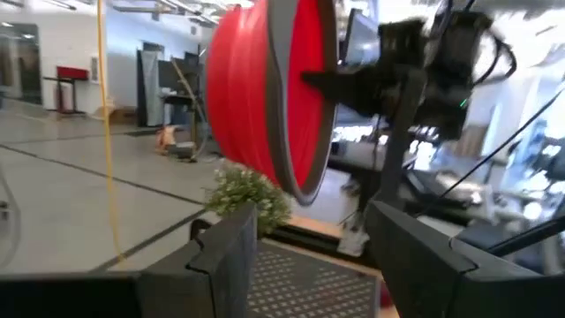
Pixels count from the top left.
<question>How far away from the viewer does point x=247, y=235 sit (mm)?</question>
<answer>86 millimeters</answer>
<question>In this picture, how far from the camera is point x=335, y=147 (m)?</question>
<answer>1.239 meters</answer>
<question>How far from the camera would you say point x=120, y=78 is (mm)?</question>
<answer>5728 millimeters</answer>
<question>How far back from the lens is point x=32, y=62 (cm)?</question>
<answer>509.1 centimeters</answer>
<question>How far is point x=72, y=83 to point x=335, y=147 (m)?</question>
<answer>6.165 meters</answer>
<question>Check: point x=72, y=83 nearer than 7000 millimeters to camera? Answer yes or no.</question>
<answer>yes</answer>
